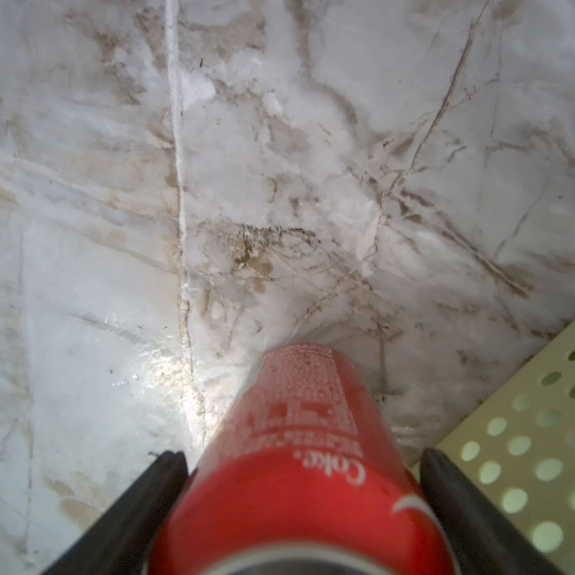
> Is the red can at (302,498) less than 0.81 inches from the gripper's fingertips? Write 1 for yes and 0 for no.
0
